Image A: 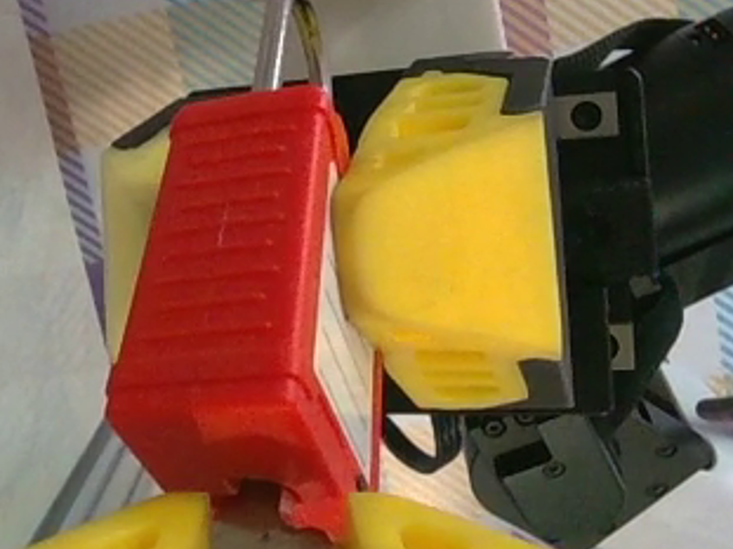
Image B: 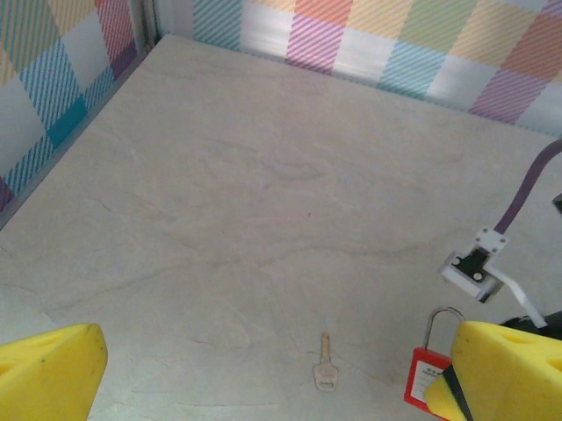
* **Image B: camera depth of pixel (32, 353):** 7.3 centimeters
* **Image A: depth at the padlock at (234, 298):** 9.3 centimeters
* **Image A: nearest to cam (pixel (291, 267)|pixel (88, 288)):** Pixel (291, 267)
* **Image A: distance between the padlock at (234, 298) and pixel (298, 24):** 9.1 centimeters
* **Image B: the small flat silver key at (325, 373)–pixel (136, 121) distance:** 40.0 centimeters
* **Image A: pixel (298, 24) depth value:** 17.0 centimeters
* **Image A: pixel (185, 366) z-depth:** 8.9 centimeters
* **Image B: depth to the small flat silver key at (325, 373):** 32.6 centimeters
